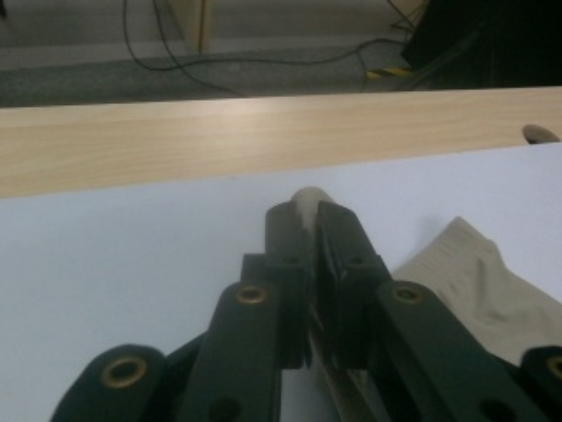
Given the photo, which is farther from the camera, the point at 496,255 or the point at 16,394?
the point at 496,255

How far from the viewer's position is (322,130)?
33.9 centimetres

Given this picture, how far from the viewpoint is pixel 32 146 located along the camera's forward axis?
10.30 inches

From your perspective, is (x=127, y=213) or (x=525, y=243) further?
(x=525, y=243)

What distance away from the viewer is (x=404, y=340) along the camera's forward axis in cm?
5.9

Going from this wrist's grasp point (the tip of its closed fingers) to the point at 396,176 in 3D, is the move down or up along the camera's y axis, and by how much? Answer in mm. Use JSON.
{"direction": "up", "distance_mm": 34}

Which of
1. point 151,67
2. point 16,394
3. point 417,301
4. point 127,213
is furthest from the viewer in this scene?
point 151,67

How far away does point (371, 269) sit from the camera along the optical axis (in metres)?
0.077

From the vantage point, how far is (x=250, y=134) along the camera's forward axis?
12.44 inches

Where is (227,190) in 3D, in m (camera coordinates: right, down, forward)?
(-0.035, -0.013, 0.249)

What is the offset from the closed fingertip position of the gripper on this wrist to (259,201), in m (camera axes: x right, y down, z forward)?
(-0.021, -0.014, 0.136)

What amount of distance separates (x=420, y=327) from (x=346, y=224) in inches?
1.56

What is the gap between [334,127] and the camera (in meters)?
0.345

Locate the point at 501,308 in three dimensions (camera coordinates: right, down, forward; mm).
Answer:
(131, 58, 229)

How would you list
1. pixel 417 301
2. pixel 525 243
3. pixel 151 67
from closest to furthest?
pixel 417 301, pixel 525 243, pixel 151 67

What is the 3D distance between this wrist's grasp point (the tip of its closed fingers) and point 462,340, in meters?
0.061

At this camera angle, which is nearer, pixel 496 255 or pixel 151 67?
pixel 496 255

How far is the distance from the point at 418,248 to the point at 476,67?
4.552ft

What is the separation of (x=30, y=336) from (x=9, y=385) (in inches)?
0.84

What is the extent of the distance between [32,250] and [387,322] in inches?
7.84

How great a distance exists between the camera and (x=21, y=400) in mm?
160

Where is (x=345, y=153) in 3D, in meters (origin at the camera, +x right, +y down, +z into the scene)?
(0.055, -0.049, 0.328)

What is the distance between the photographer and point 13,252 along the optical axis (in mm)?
194

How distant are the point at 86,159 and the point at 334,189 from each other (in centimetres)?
17.7

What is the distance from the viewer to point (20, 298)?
18.2 centimetres

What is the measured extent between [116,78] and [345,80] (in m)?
0.863

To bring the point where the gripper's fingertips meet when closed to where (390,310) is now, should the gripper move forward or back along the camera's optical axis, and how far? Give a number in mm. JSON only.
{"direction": "back", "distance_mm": 48}
